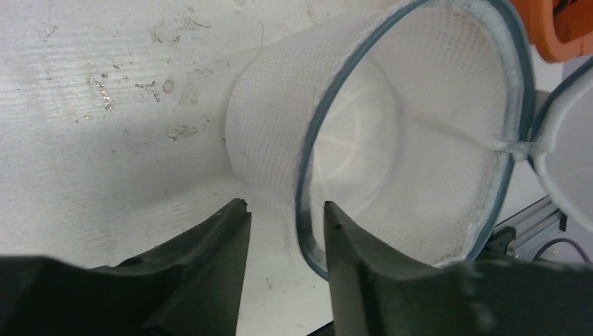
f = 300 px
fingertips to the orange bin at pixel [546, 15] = 27.3 cm
